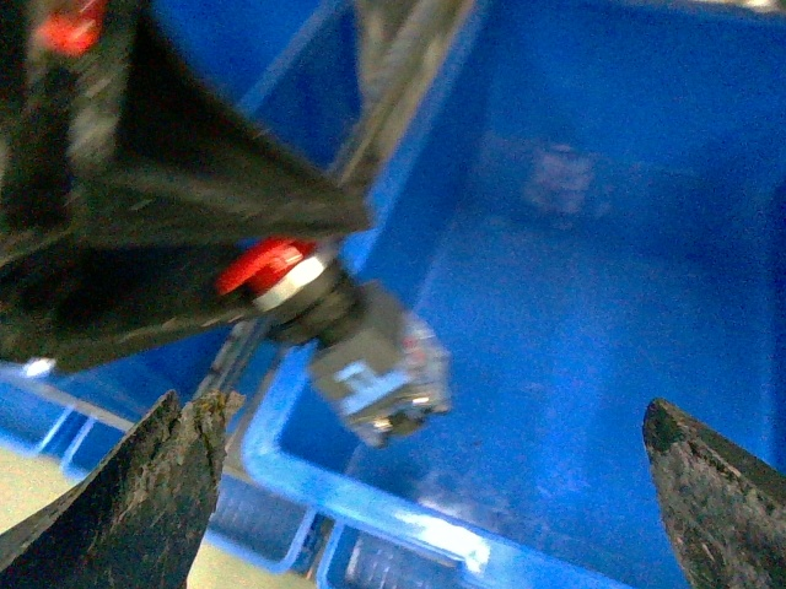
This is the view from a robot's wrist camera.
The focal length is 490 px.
Input: Suppose the image were accidentally flipped top-to-bottom. On which side of centre would the held red button @ (264, 269) then be, right or left?
Output: left
Input: If this photo were rotated 180 degrees, which side would the held red button @ (264, 269) be on, left or right?
Output: right
